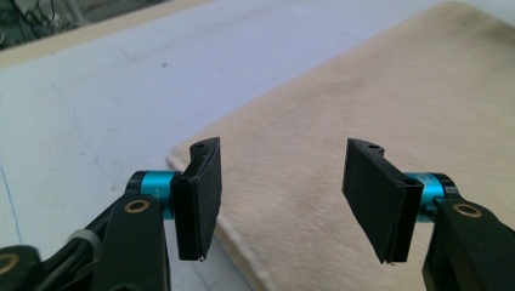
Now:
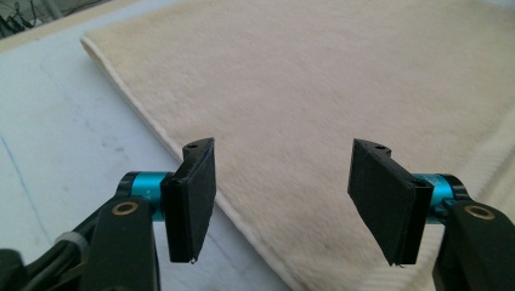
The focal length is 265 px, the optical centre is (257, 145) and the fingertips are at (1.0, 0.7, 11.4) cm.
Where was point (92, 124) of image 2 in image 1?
[102, 161]
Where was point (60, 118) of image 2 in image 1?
[67, 150]
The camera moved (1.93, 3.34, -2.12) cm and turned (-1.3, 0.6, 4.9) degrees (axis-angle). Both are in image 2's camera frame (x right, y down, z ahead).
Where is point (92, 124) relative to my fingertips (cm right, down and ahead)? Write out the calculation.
Match in image 1: (102, 161)
Lens distortion: small
With the camera's turn undone = (102, 161) rotated by (1.3, -0.6, -4.9) degrees = (100, 168)
Disparity in y = 168 - 124 = 44 px
Pixels from centre = 168 - 145 = 23 px
Depth = (focal length * move down - pixels from centre * move ahead) / disparity = (265 * 3.34 - 23 * (-2.12)) / 44 = (885.1 - (-48.76)) / 44 = 933.86 / 44 = 21.2 cm
Right of the camera = (x - centre x) * depth / focal length = (92 - 257) * 21.2 / 265 = -13.2 cm
Down from the camera = (y - centre y) * depth / focal length = (124 - 145) * 21.2 / 265 = -1.7 cm
Offset = (right, down, depth) - fingertips = (-13.2, -1.7, 21.2) - (1.0, 0.7, 11.4) = (-14.2, -2.4, 9.8) cm
Between the fingers? no
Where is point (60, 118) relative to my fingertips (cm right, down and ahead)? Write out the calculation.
Match in image 1: (67, 150)
Lens distortion: small
With the camera's turn undone = (67, 150) rotated by (1.3, -0.6, -4.9) degrees = (64, 160)
Disparity in y = 160 - 118 = 42 px
Pixels from centre = 160 - 145 = 15 px
Depth = (focal length * move down - pixels from centre * move ahead) / disparity = (265 * 3.34 - 15 * (-2.12)) / 42 = (885.1 - (-31.8)) / 42 = 916.9 / 42 = 21.8 cm
Right of the camera ≈ -16.5 cm
Down from the camera ≈ -2.3 cm
Offset = (right, down, depth) - fingertips = (-16.5, -2.3, 21.8) - (1.0, 0.7, 11.4) = (-17.5, -3.0, 10.4) cm
Between the fingers? no
